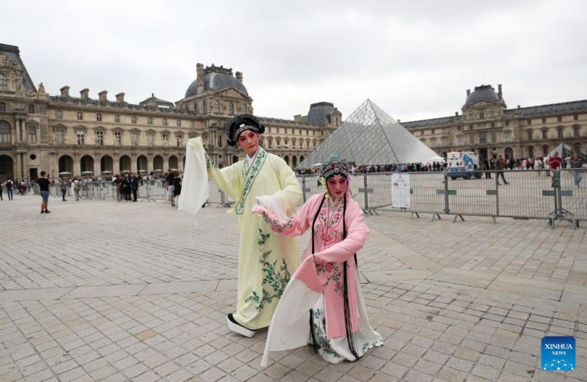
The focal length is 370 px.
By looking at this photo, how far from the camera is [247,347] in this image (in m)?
2.60

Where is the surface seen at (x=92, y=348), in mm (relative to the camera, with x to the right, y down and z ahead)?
(-1465, 1147, 2666)

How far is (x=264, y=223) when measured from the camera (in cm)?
278

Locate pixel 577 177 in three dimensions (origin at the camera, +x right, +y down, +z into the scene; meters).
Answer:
(5.34, -0.25, 6.89)

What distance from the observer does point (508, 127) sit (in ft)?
222

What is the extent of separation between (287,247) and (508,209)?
22.6ft

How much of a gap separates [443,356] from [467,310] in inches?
34.6

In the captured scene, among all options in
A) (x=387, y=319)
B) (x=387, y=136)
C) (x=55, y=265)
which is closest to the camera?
(x=387, y=319)

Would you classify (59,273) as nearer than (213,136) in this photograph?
Yes

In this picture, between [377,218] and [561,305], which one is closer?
[561,305]

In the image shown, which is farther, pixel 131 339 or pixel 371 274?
pixel 371 274

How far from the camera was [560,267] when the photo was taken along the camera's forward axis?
13.9 ft

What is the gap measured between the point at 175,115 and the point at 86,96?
11316mm

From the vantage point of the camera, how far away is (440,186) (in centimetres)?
880

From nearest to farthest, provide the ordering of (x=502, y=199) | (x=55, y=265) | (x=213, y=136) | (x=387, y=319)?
(x=387, y=319) < (x=55, y=265) < (x=502, y=199) < (x=213, y=136)

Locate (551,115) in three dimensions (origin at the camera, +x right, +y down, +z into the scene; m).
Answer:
(45.29, -13.27, 64.38)

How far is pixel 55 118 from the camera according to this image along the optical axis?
41875 millimetres

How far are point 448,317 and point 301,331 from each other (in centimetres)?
137

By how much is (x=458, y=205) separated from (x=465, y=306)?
5.77 meters

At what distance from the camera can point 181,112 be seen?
5444 centimetres

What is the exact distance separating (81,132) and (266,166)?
48.6m

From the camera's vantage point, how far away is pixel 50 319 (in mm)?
3252

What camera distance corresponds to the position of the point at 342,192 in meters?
2.42
